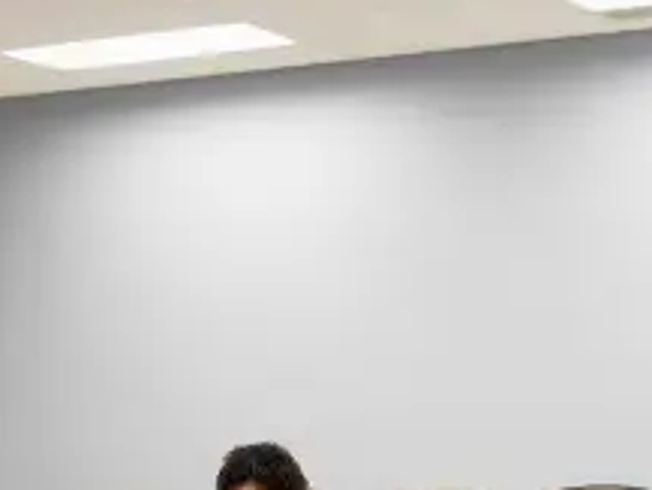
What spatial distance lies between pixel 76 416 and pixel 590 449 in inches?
112

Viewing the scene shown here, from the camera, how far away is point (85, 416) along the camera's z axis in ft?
42.1

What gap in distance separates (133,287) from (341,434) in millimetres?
1411

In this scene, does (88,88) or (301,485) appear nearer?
(301,485)

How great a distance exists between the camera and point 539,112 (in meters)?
11.7

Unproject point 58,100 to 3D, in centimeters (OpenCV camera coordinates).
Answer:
(-138, -74, 1299)

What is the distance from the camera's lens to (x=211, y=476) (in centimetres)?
1238

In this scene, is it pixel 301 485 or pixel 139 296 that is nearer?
pixel 301 485

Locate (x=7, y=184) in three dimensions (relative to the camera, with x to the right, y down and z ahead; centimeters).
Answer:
(-166, -31, 1316)

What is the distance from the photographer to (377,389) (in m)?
12.0

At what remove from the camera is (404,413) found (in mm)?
11935

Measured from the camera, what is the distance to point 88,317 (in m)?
12.9

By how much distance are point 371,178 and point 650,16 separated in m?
1.76

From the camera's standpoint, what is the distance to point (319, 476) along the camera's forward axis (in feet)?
39.9

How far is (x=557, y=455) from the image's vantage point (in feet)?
37.9

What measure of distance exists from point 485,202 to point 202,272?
1.58 meters

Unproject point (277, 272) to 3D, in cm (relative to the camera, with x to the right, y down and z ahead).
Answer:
(-23, 13, 1231)

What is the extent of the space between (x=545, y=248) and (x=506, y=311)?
349 mm

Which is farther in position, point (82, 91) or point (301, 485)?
point (82, 91)

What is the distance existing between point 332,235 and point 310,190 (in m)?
0.25

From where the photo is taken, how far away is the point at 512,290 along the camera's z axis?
1171 centimetres
